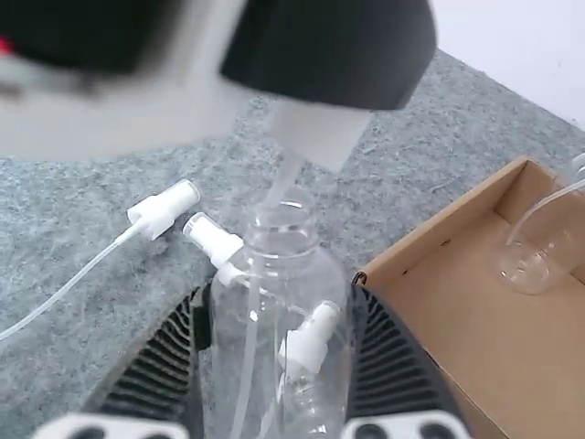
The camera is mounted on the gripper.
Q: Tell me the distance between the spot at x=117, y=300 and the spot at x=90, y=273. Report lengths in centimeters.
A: Looks like 2.4 cm.
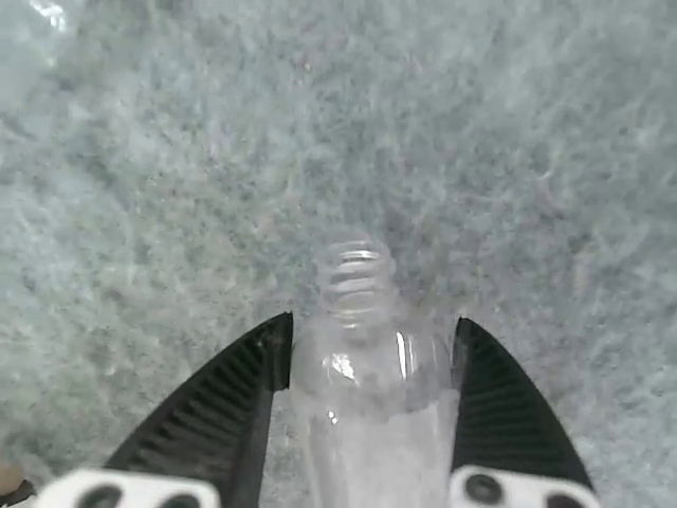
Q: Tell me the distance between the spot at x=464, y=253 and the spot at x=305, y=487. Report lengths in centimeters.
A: Looks like 10.7 cm.
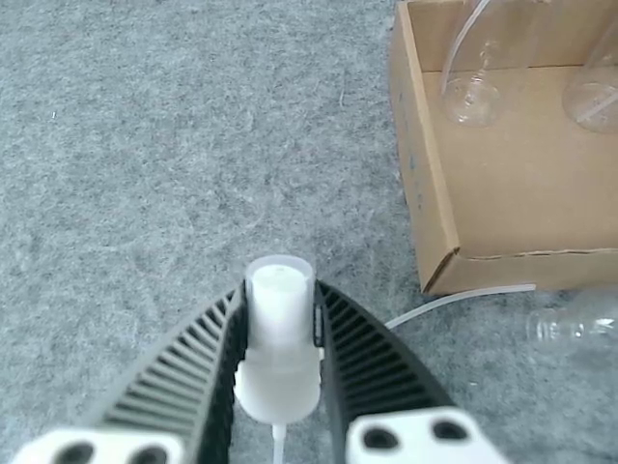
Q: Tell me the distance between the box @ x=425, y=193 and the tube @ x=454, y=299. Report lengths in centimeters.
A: Looks like 6.0 cm.
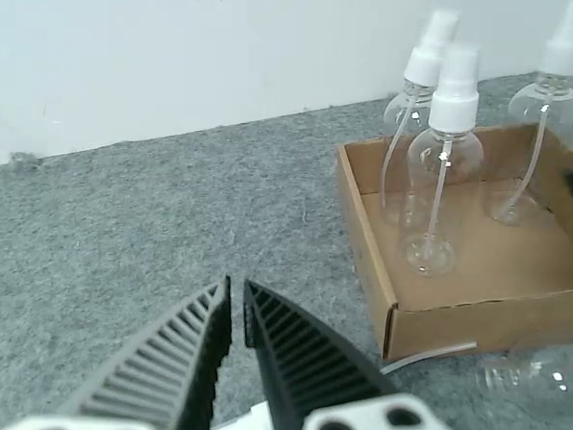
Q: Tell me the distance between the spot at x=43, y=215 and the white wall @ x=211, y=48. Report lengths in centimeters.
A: Looks like 23.9 cm.
